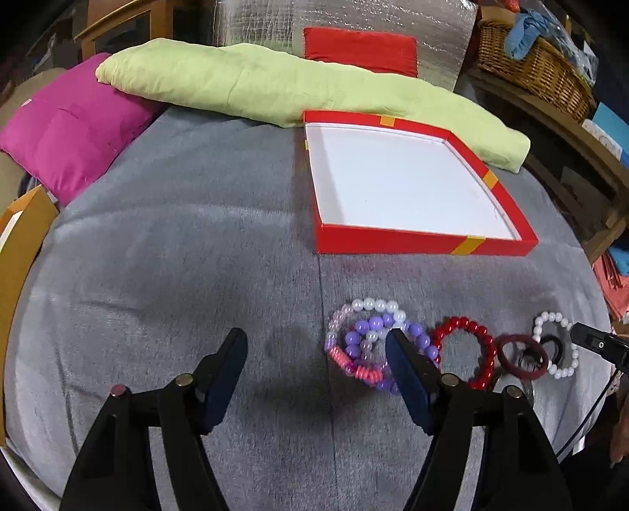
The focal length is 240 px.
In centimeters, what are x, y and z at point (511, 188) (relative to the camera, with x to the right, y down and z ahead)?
(39.0, -16.1, 33.7)

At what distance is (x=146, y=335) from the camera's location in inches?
5.08

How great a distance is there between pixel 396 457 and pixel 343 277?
130 millimetres

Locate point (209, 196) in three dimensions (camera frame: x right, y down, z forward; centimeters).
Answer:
(-10.4, -7.3, 21.6)

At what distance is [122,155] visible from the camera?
0.859 feet

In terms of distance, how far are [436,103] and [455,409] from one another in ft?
1.695

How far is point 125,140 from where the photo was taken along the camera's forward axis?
10.83 inches

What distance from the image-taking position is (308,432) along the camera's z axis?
0.367 feet

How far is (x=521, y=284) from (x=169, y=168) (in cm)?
43.3

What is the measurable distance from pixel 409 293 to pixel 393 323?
0.037m

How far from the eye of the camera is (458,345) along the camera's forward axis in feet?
0.481

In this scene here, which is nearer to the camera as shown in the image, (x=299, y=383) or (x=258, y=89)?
(x=299, y=383)

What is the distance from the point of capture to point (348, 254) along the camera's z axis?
0.619ft

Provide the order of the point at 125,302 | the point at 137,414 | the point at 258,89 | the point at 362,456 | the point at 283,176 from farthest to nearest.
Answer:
the point at 258,89 > the point at 283,176 > the point at 125,302 > the point at 362,456 > the point at 137,414

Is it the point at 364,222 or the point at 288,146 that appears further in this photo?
the point at 288,146

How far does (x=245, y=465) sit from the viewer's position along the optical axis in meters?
0.097

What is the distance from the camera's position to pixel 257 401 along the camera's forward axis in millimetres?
119

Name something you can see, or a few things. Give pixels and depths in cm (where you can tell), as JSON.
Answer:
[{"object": "black elastic band", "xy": [552, 346]}, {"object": "red bead bracelet", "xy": [466, 356]}, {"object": "dark maroon ring bangle", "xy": [523, 357]}, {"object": "magenta cushion", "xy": [67, 134]}, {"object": "folded pale green cloth", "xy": [275, 87], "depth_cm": 27.9}, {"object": "white floor", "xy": [397, 185], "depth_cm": 24.6}]
